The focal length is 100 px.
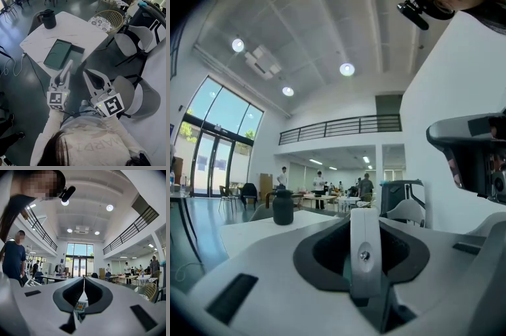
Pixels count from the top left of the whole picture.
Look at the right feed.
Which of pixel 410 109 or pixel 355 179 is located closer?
pixel 410 109

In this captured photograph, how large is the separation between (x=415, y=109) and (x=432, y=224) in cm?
250.0

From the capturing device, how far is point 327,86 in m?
4.647

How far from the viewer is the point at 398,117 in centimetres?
317.6

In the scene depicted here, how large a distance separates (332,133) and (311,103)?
2.534 m

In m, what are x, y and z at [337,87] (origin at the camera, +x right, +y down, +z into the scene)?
(-0.174, -4.175, 4.412)

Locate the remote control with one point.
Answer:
(365, 262)

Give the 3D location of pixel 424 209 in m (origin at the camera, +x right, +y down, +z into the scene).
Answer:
(1.392, 0.697, 1.194)

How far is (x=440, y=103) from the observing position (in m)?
0.817

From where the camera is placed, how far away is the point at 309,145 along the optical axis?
4.359m

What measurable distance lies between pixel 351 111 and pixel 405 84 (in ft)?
9.917

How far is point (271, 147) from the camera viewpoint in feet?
16.320

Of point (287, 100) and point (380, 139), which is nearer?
point (380, 139)

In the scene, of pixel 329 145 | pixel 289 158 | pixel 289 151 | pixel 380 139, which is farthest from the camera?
pixel 289 158

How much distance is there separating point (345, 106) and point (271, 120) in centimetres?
399.2

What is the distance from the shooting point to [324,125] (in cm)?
430.6

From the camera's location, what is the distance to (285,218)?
58.2 centimetres

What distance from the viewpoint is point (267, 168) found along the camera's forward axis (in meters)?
4.797
